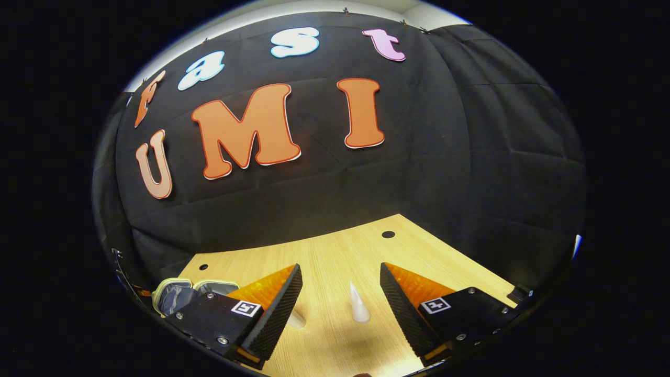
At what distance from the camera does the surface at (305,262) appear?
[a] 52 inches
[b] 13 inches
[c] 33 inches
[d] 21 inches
[d] 21 inches

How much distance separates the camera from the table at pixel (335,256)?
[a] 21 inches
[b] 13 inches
[a] 21 inches

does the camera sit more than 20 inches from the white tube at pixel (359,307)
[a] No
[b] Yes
[a] No

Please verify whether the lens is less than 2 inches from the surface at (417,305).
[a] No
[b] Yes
[a] No

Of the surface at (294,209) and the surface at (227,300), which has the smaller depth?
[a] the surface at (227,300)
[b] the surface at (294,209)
[a] the surface at (227,300)

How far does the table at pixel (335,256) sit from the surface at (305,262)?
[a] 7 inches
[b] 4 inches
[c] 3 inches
[b] 4 inches

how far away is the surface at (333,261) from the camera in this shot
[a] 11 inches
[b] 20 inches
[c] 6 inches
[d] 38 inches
[b] 20 inches

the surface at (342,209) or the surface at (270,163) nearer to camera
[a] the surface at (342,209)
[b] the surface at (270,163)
[b] the surface at (270,163)

